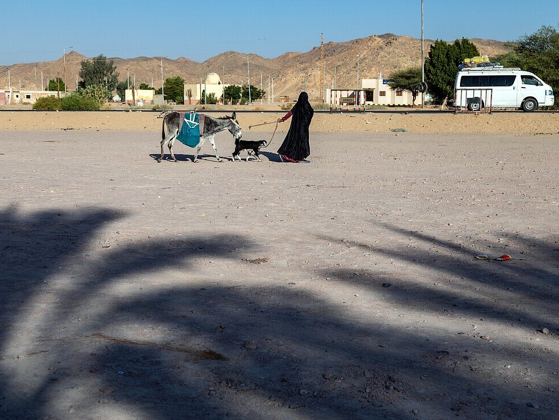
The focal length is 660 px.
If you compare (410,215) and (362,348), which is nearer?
(362,348)

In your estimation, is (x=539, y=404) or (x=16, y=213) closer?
(x=539, y=404)

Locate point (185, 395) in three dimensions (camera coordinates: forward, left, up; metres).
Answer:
(3.68, 0.53, -1.04)

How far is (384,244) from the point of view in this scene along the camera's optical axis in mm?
7771

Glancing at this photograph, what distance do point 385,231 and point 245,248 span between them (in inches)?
79.4

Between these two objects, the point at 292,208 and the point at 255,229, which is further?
the point at 292,208

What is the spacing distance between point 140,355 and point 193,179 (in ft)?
31.5

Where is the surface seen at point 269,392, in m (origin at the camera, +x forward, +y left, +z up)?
(3.75, 0.06, -1.04)

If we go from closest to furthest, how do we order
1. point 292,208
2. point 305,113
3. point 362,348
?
point 362,348, point 292,208, point 305,113

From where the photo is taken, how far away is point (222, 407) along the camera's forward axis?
355cm

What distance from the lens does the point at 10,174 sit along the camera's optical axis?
1408 centimetres

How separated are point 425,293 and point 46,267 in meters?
3.70

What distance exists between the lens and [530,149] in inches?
811

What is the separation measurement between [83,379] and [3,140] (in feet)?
78.7

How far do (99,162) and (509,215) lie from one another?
10875 millimetres

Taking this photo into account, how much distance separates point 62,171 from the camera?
14.7 metres

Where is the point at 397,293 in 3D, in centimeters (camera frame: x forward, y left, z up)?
(586, -105, -75)

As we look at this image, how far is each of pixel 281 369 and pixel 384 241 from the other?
4.09 metres

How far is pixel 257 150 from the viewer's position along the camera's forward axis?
17.8 metres

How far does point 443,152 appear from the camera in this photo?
20.3m

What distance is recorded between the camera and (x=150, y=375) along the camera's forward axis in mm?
3949

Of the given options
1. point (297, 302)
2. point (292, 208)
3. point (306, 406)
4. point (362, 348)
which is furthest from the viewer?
point (292, 208)

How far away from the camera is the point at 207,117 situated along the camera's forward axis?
1724cm
